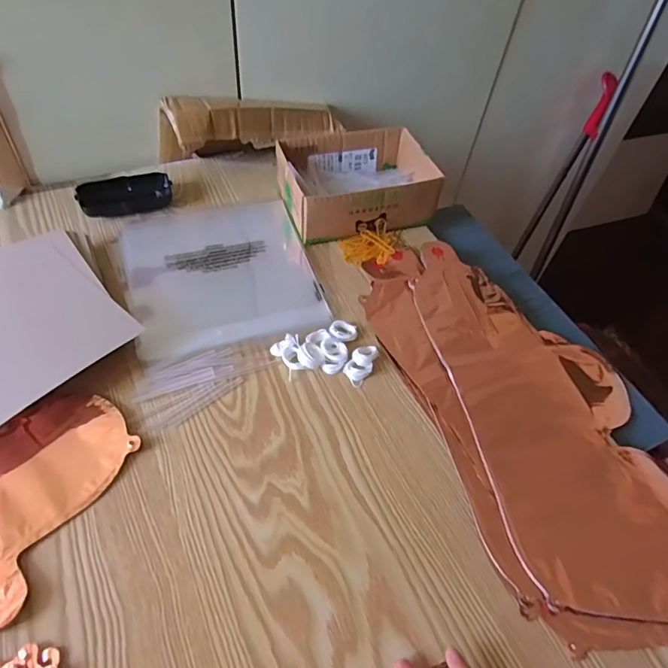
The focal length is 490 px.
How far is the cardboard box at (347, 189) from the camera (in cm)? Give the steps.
Edge pixels: (281, 197), (444, 175)
True size ≈ 21.4 cm
Size in the image = √((444 - 281)² + (197 - 175)²) = 164 px
Depth = focal length × true size / size in the image = 490 × 21.4 / 164 = 63.9 cm
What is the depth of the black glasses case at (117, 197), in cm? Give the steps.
Edge pixels: (75, 199), (172, 184)
True size ≈ 12.3 cm
Size in the image = √((172 - 75)² + (199 - 184)²) = 98 px
Depth = focal length × true size / size in the image = 490 × 12.3 / 98 = 61.5 cm
